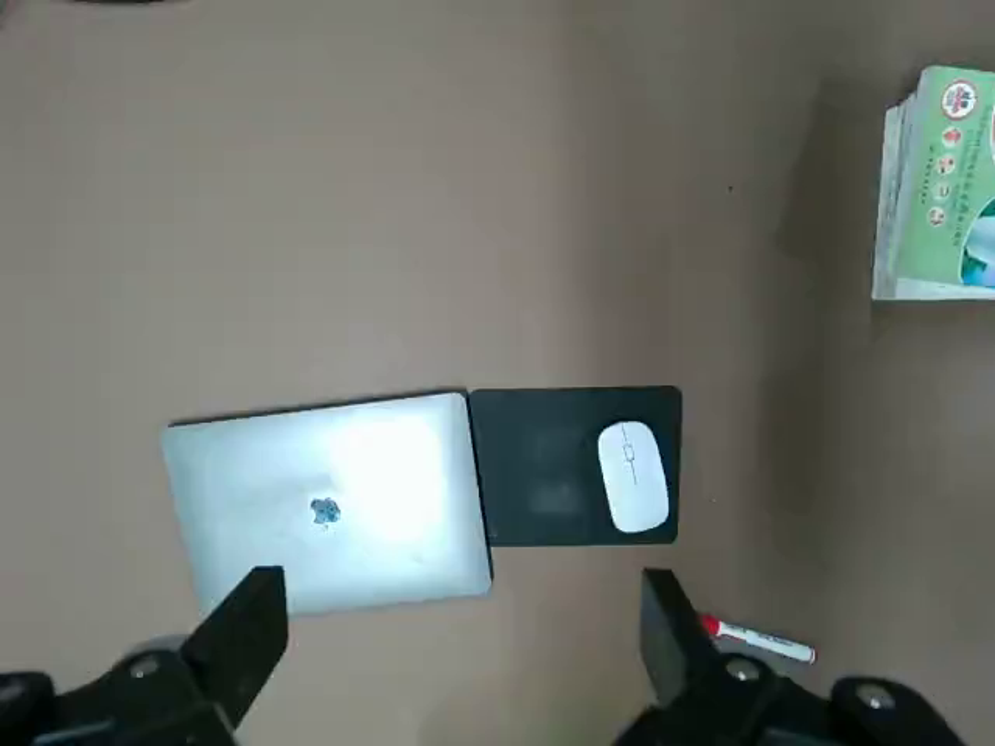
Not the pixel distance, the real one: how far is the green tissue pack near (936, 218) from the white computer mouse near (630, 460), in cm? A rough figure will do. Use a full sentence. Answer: A string stretched from the green tissue pack near (936, 218) to the white computer mouse near (630, 460) would measure 34 cm.
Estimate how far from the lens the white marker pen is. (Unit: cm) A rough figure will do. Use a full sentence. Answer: From the lens, the white marker pen is about 63 cm away.
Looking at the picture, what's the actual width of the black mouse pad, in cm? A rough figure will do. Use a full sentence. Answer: For the black mouse pad, the width is 20 cm.
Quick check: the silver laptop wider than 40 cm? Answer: No.
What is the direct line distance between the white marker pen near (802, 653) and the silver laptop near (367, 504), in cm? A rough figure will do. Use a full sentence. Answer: Between the white marker pen near (802, 653) and the silver laptop near (367, 504), the distance is 48 cm.
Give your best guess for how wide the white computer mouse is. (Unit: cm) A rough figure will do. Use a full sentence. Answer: The physical width of the white computer mouse comes out to 6 cm.
